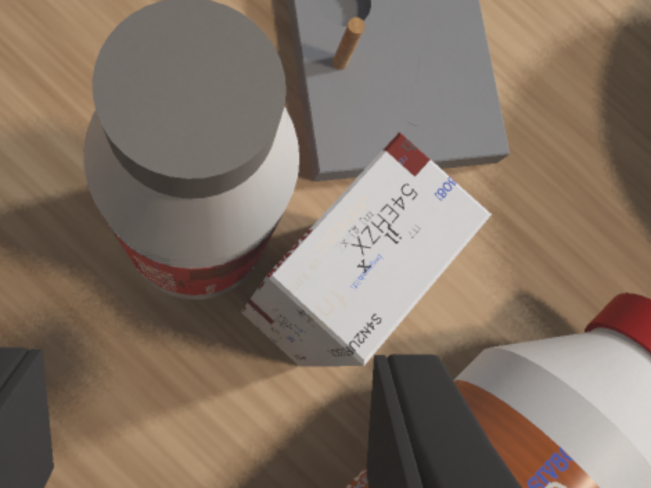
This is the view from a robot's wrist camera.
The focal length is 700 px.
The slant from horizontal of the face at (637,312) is 51°.
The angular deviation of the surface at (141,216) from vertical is 21°.
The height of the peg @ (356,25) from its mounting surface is 2.6 cm.
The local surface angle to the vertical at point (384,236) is 90°.
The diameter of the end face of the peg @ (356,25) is 0.5 cm.
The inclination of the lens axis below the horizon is 76°.
